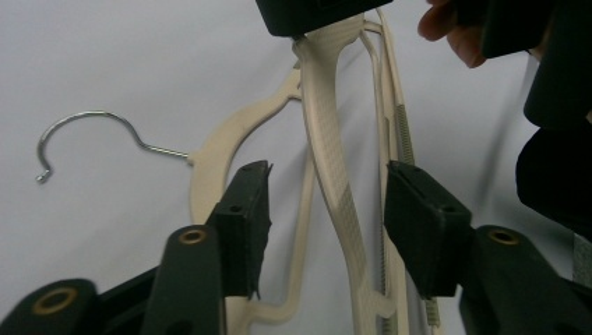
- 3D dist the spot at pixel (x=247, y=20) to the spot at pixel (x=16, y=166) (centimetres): 19.8
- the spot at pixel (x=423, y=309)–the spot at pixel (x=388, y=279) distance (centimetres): 2.3
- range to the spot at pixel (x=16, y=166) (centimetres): 15.4
